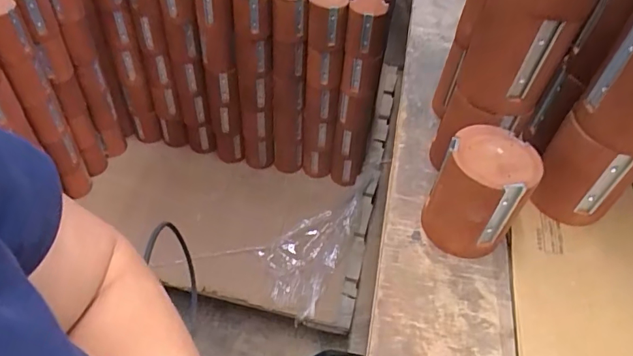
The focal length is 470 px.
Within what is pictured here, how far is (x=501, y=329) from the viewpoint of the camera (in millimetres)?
399

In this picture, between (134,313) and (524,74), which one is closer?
(134,313)

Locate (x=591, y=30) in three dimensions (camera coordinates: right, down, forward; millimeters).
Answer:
(256, -137, 440)

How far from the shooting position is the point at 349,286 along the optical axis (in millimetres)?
1007

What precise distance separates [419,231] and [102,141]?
0.892 m

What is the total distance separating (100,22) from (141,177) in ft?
1.244

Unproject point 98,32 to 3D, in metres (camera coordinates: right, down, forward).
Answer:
(-0.471, -0.313, 1.021)

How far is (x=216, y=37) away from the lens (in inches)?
37.18

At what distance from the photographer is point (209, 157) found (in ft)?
3.877

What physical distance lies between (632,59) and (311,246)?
2.549 ft

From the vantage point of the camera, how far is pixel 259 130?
3.630ft

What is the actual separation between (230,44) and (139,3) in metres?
0.196

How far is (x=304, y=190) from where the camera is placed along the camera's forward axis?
117.3cm

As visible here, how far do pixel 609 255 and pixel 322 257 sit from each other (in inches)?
25.69

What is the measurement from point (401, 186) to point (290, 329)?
634mm

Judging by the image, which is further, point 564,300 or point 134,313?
point 564,300

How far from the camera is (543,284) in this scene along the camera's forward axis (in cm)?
42.3

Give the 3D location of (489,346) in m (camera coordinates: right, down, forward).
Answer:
(0.142, 0.139, 0.389)

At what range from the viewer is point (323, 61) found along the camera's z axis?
0.887 meters

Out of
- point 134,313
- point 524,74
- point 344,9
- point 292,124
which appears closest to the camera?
point 134,313

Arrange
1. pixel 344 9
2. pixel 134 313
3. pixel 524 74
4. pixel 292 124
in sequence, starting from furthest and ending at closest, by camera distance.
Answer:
pixel 292 124 → pixel 344 9 → pixel 524 74 → pixel 134 313

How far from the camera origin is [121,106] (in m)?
1.140

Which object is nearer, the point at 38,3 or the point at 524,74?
the point at 524,74
